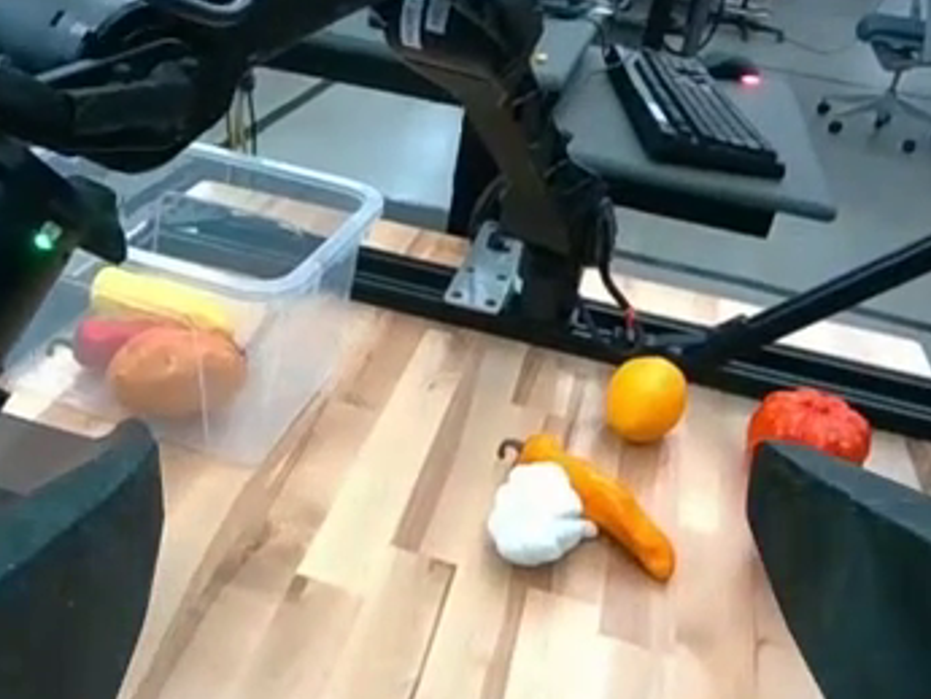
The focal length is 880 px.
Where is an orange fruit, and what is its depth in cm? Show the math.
Pixel: (649, 384)
Endpoints: (646, 357), (646, 441)
Apparent span = 441 - 357 = 84 px
Actual span ~ 6.2 cm
Distance = focal length * actual span / apparent span = 880 * 6.2 / 84 = 65.0 cm
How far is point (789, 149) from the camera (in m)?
1.097
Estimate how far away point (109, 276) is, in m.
0.532
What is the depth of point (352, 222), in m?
0.581
